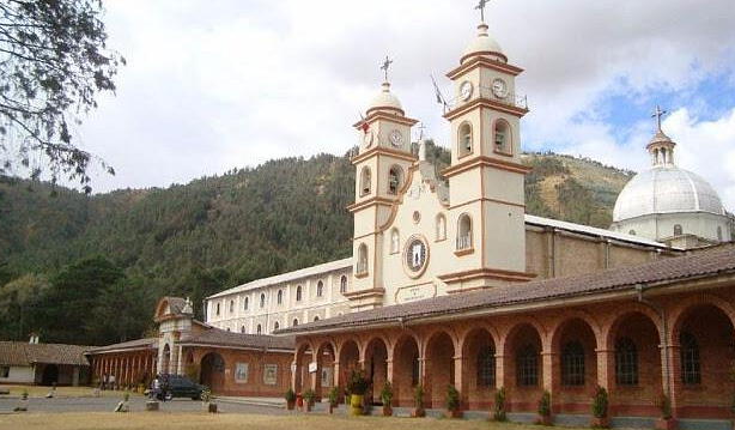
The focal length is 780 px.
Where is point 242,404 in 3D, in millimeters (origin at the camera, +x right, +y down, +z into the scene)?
(-6097, 9220, 38024)

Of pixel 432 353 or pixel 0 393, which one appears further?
pixel 0 393

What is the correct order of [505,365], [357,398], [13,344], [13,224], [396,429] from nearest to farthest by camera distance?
1. [13,224]
2. [396,429]
3. [505,365]
4. [357,398]
5. [13,344]

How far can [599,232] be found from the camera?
46739 millimetres

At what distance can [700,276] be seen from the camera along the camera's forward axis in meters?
16.8

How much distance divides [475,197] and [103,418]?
22.2 meters

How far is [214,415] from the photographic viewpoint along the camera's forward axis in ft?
86.0

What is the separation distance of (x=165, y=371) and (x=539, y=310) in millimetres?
32224

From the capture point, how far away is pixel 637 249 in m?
45.7

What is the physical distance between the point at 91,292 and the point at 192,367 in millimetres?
31474

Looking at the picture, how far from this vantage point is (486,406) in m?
26.6

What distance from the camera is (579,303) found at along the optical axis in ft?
66.9

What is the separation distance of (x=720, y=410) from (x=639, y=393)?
2692mm

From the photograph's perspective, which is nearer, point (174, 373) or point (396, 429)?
point (396, 429)

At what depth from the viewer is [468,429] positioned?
64.8 ft

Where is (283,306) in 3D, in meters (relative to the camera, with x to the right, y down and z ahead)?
(-7.70, 8.31, 71.19)

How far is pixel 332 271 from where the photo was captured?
210 ft

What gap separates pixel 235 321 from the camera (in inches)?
3137

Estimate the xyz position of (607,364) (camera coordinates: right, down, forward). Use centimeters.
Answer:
(630, 393, 2041)

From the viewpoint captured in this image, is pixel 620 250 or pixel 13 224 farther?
pixel 620 250

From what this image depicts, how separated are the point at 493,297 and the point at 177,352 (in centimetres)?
2783

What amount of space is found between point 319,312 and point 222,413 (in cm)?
3760

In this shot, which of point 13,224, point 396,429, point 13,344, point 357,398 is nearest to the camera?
point 13,224
